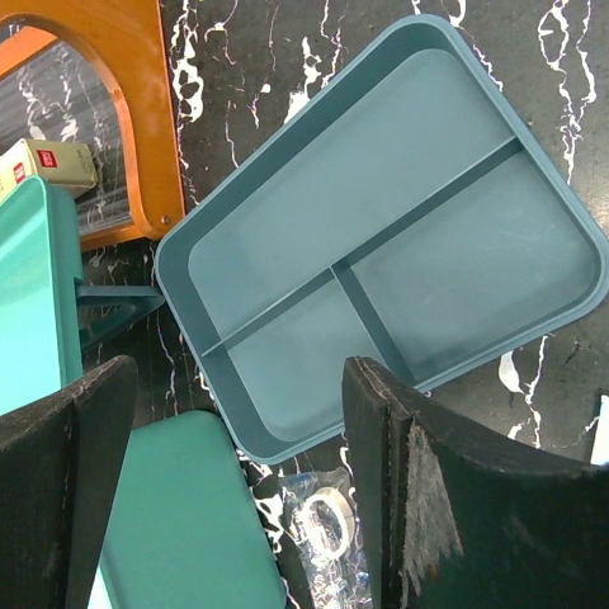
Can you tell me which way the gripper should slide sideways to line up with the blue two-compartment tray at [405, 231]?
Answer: right
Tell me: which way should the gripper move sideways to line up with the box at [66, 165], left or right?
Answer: left
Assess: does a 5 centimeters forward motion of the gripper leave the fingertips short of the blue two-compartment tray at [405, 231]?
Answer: Yep
